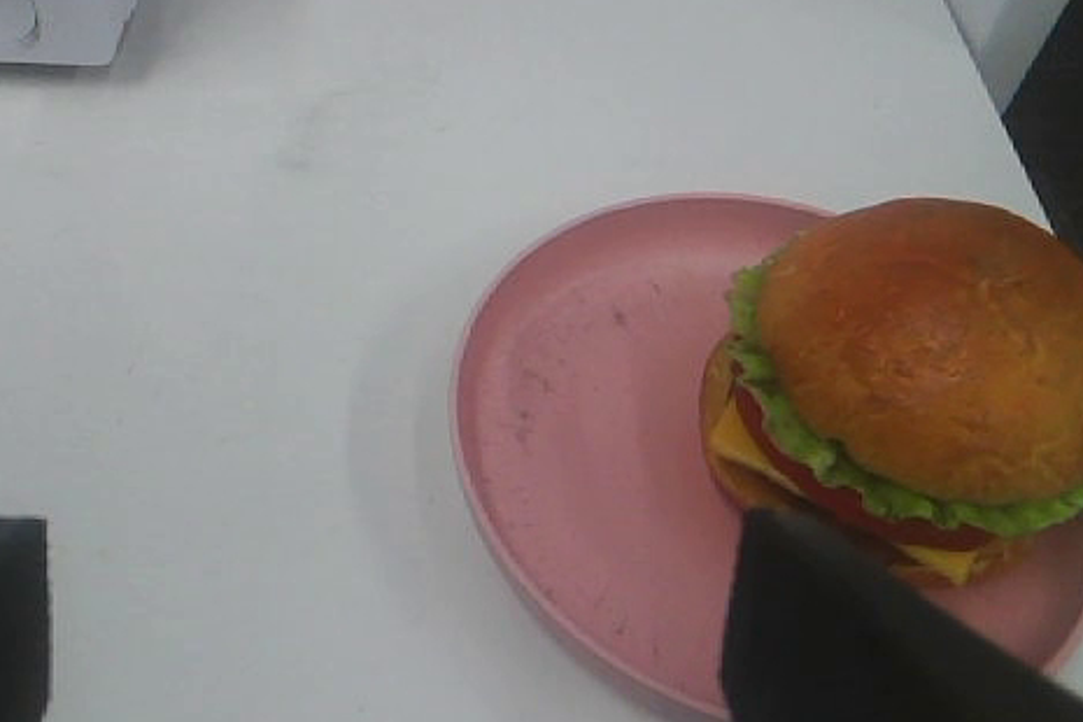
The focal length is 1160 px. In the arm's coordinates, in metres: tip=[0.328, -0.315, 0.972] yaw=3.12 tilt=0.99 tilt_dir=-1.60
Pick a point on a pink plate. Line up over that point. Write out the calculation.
Pink plate: pixel (576, 413)
Spot straight below the gripper: below the image
Offset right in the image ≈ 0.077 m
Offset up in the image ≈ 0.159 m
Image right, in the arm's axes = (cos(yaw), sin(yaw)) = (cos(3.12), sin(3.12)) = (-1.000, 0.022)
Image up, in the arm's axes = (-sin(yaw), cos(yaw)) = (-0.022, -1.000)
Move = offset right * image right + offset up * image up = 0.077 * (-1.000, 0.022) + 0.159 * (-0.022, -1.000) = (-0.080, -0.157) m
New position = tip + move = (0.328, -0.315) + (-0.080, -0.157) = (0.248, -0.472) m
Distance to move = sqrt((-0.080)^2 + (-0.157)^2) = 0.176 m
Lined up before the move (within 0.02 m)? 0.176 >= 0.02, so no
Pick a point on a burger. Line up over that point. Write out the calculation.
Burger: pixel (925, 366)
Spot straight below the gripper: below the image
Offset right in the image ≈ 0.147 m
Offset up in the image ≈ 0.118 m
Image right, in the arm's axes = (cos(yaw), sin(yaw)) = (cos(3.12), sin(3.12)) = (-1.000, 0.022)
Image up, in the arm's axes = (-sin(yaw), cos(yaw)) = (-0.022, -1.000)
Move = offset right * image right + offset up * image up = 0.147 * (-1.000, 0.022) + 0.118 * (-0.022, -1.000) = (-0.150, -0.115) m
New position = tip + move = (0.328, -0.315) + (-0.150, -0.115) = (0.178, -0.430) m
Distance to move = sqrt((-0.150)^2 + (-0.115)^2) = 0.189 m
Lined up before the move (within 0.02 m)? 0.189 >= 0.02, so no
